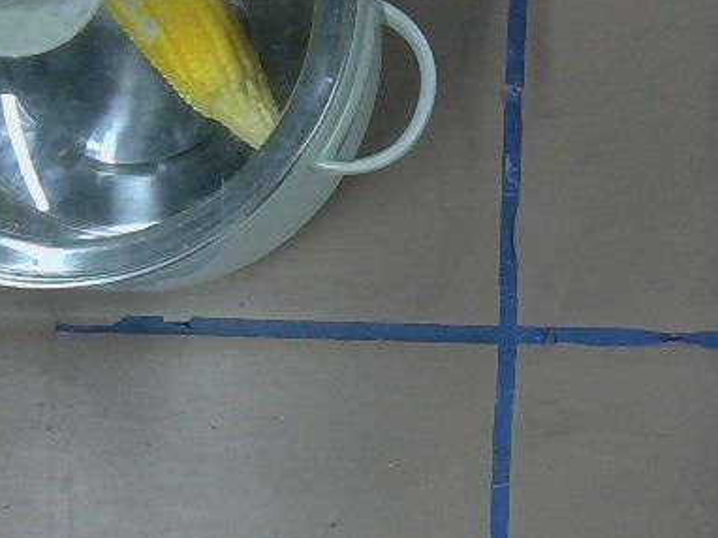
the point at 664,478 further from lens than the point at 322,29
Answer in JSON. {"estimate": true}
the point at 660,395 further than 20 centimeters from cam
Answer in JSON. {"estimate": true}
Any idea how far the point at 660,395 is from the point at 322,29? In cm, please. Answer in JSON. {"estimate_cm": 26.8}
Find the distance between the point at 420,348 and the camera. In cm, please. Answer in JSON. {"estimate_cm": 47.5}
